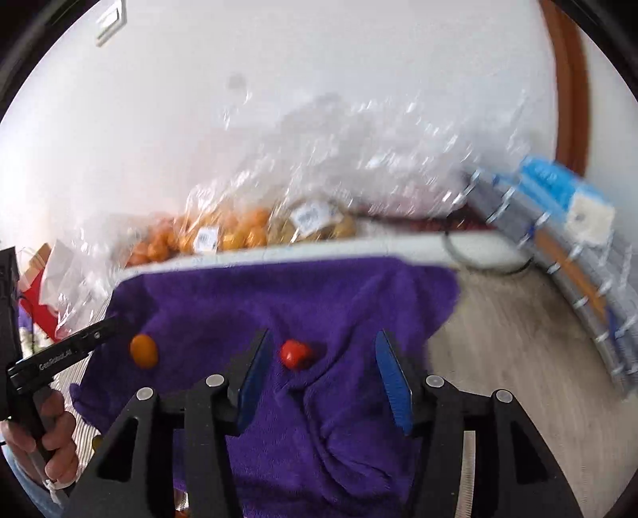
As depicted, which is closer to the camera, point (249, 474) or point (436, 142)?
point (249, 474)

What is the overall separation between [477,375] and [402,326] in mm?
75

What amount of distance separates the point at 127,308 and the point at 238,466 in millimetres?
233

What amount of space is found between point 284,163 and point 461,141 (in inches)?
9.39

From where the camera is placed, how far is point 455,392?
0.07 m

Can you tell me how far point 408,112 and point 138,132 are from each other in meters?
0.44

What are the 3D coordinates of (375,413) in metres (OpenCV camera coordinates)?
(0.034, 0.094, 0.140)

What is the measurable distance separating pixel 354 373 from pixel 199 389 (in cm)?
12.1

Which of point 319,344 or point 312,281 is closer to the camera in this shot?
point 319,344

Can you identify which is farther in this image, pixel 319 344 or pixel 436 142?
pixel 436 142

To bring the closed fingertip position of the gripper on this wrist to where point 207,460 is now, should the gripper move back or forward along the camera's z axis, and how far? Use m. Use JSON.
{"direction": "back", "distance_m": 0.088}

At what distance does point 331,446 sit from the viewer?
125 mm

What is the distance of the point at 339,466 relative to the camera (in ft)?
0.38

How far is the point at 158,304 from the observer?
0.26 metres

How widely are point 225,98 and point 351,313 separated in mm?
346

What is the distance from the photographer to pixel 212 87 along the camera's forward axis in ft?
0.86

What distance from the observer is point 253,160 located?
324mm

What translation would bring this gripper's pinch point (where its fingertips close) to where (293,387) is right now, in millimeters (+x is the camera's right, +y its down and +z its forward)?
(-23, 47, 34)

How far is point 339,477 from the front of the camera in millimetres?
109

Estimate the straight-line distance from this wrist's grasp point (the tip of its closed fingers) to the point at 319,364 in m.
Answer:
0.06

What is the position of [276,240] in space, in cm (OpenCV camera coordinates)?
(-5.5, -3.6, 28.1)

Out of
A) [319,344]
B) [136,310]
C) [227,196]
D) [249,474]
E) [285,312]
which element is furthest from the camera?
[227,196]

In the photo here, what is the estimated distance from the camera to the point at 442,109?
0.808ft

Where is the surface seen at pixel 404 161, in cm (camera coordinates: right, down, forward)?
(9.7, -13.3, 26.4)

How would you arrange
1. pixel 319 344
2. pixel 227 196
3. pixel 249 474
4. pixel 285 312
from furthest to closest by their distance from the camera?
pixel 227 196, pixel 285 312, pixel 319 344, pixel 249 474

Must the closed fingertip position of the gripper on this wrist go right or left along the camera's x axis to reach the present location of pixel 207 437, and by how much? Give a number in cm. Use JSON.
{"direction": "left", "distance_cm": 3.2}

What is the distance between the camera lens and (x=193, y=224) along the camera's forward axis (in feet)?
1.14
